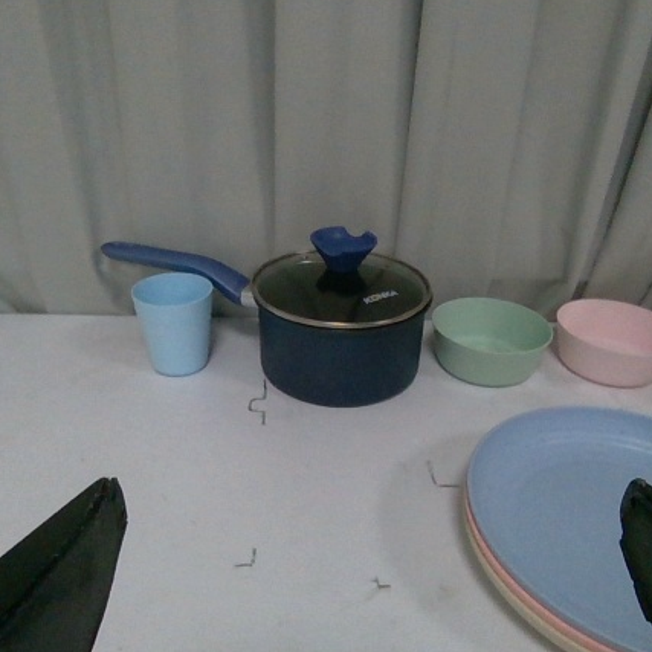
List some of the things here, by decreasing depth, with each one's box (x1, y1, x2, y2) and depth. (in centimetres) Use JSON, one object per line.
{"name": "green bowl", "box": [432, 298, 553, 386], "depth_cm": 65.4}
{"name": "light blue cup", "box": [131, 272, 214, 377], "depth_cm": 55.6}
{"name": "dark blue saucepan", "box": [101, 228, 432, 406], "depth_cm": 51.0}

